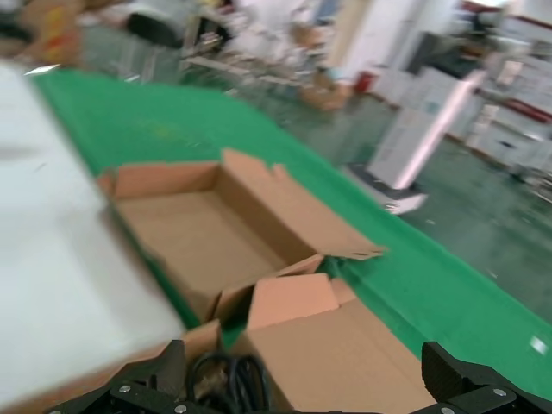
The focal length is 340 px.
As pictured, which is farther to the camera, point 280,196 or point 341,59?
point 341,59

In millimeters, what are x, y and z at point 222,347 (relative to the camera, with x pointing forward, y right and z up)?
(324, -53, -133)

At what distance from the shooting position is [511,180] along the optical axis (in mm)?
5443

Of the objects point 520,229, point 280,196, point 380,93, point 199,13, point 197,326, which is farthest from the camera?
point 380,93

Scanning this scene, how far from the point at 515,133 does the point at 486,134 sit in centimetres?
39.8

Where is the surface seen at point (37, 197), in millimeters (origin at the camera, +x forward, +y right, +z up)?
(430, -309, 15)

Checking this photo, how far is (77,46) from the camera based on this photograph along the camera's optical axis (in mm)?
1536

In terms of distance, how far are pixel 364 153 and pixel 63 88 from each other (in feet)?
12.292

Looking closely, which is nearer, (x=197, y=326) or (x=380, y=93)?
(x=197, y=326)

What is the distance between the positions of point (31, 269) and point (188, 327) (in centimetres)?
17.2

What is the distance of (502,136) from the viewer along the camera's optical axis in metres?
5.461

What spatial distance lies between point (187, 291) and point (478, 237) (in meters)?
3.370

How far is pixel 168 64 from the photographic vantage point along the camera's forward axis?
4.380 metres

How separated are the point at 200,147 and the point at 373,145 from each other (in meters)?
4.128

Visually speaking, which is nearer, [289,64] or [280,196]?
[280,196]

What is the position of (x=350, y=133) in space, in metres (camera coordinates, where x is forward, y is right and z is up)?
(4.671, 1.005, 1.048)

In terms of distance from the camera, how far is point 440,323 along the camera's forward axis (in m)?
0.515

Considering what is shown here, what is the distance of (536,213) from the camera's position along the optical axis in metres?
4.378

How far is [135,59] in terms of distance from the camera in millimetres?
3719

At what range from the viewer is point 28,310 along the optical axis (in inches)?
12.22

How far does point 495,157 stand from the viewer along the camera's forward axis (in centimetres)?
556.9

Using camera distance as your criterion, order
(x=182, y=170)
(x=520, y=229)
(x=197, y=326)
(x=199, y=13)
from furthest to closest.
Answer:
(x=199, y=13) > (x=520, y=229) > (x=182, y=170) > (x=197, y=326)

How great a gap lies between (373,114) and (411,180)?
3623mm
